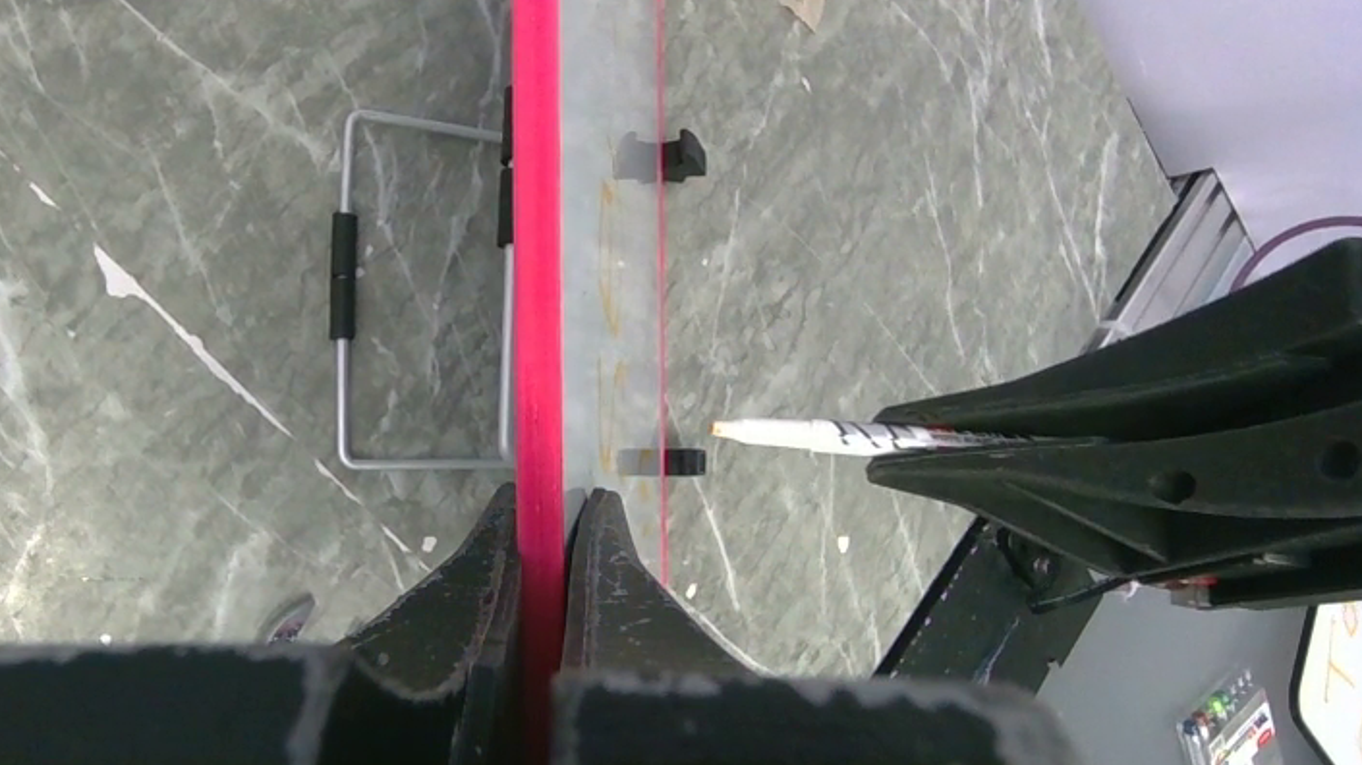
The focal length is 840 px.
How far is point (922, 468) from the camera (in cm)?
23.6
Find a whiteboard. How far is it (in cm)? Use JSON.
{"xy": [1359, 655], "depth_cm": 73.4}
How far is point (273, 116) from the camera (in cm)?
34.1
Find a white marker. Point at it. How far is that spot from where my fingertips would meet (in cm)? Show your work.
Where the fingertips would meet: pixel (562, 507), depth ≈ 14.9 cm
White marker: pixel (835, 437), depth ≈ 24.6 cm
Forward = object depth - fingertip depth = 24.6 - 14.9 = 9.7 cm
Right of the fingertips ≈ 7.7 cm
Down from the fingertips ≈ -0.9 cm
Straight-line distance = sqrt(forward^2 + right^2 + down^2) = sqrt(9.7^2 + 7.7^2 + (-0.9)^2) = 12.4 cm
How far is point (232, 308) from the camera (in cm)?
33.3
